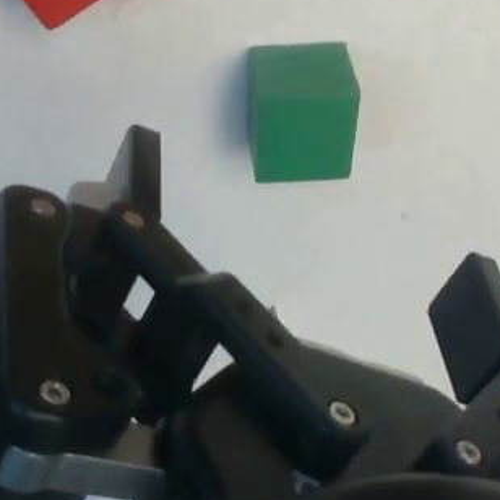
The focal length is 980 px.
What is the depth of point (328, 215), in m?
0.58
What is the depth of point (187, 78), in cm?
51.4
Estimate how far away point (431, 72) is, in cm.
51.8
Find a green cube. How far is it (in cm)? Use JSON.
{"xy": [304, 91], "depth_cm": 47.3}
